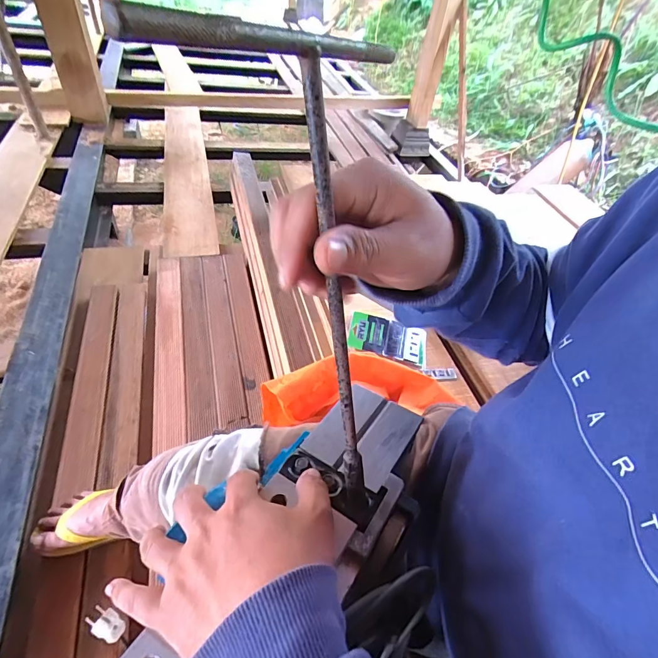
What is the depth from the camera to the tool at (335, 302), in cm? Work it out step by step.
Edge pixels: (309, 51), (355, 500)
Real span parallel to the image plane ≈ 25.6 cm
Span in the image = √((355 - 309)² + (500 - 51)²) = 451 px
Focal length ≈ 390 px
Distance from the camera = focal length × real span / span in the image = 390 × 25.6 / 451 = 22.1 cm
